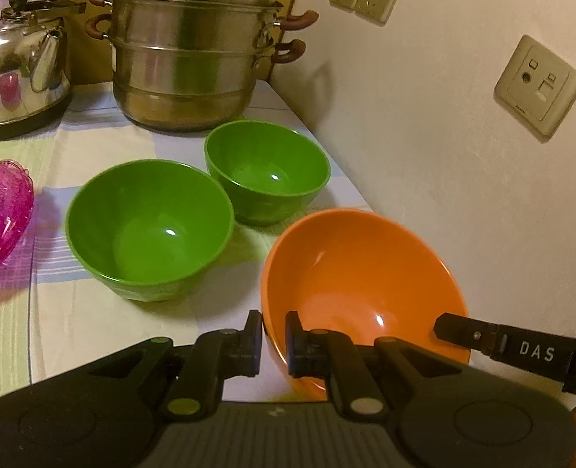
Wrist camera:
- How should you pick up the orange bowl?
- Grip it gently by the rim and keep it level as you lift it.
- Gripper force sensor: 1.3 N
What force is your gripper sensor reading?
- My gripper force sensor is reading 1.3 N.
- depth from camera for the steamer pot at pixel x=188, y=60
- roughly 37.4 cm
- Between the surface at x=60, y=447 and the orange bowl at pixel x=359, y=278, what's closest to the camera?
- the surface at x=60, y=447
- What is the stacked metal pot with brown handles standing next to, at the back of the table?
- It is standing next to a shiny metal kettle.
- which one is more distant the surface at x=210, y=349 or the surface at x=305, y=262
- the surface at x=305, y=262
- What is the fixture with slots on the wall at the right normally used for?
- It is normally used for plugging in electrical devices to power them.
